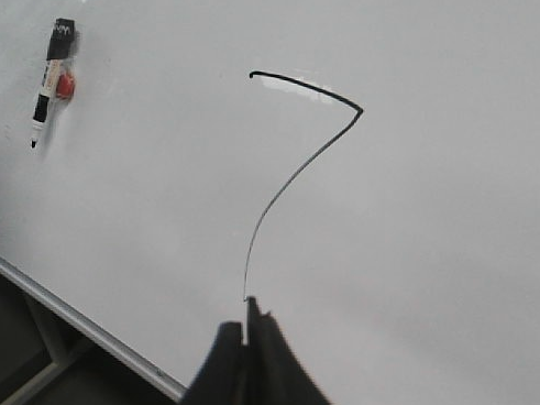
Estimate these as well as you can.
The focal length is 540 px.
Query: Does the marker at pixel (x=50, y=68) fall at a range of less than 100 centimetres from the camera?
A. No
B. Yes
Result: B
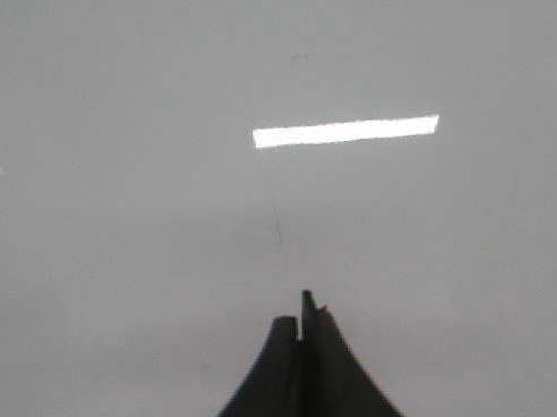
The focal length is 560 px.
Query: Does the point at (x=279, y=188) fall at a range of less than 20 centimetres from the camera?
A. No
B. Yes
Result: A
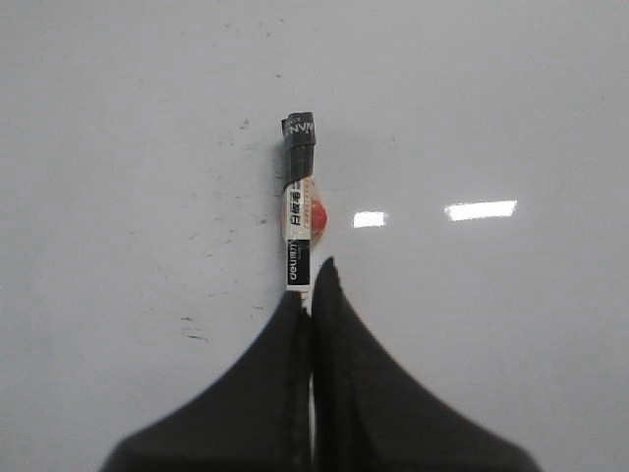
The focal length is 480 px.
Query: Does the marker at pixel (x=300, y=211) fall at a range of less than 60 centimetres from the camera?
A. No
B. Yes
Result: B
